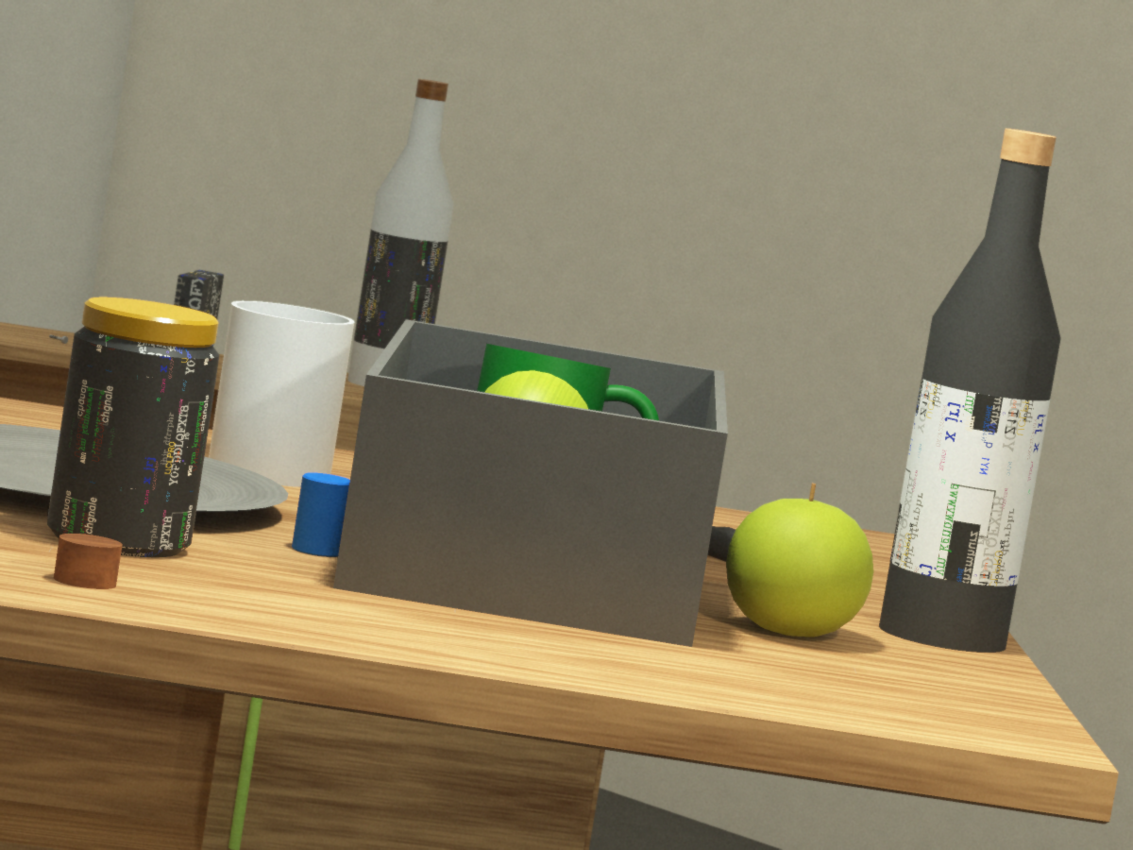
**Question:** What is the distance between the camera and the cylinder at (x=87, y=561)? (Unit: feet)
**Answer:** 6.8 ft

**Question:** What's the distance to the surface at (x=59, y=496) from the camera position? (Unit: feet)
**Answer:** 7.2 ft

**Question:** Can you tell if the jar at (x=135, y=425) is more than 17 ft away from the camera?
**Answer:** no

